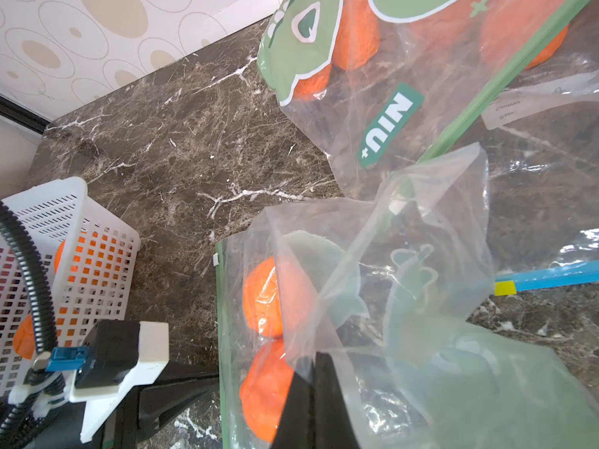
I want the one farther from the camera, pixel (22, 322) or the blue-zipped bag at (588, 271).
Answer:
Pixel (22, 322)
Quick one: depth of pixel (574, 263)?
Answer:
188 mm
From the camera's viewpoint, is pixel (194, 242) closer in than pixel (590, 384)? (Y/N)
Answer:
N
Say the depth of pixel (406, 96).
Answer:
196 mm
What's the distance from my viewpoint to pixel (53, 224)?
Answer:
402 mm
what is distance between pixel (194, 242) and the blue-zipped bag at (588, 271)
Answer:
403 mm
